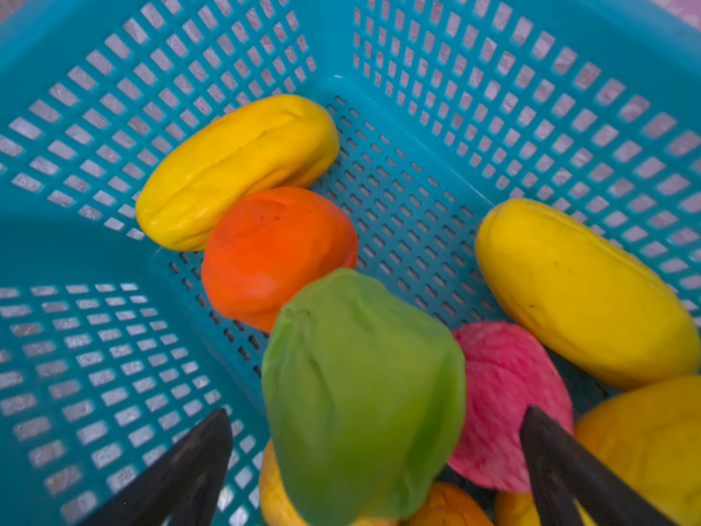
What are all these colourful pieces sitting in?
They are sitting in a blue plastic basket with rows of small holes in its sides and bottom.
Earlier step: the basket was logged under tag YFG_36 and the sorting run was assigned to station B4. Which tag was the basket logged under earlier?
YFG_36
When you look at this photo, can you tell me which of the two, the green fruit near 360,387 or the orange fruit near 278,254, is positioned farther away from the camera that took it?
The orange fruit
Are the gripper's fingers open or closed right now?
The gripper is open, with its two dark fingers spread apart.
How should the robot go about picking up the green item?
Grip it gently from both sides and lift it straight up, so it isn't squashed and its neighbours aren't disturbed.
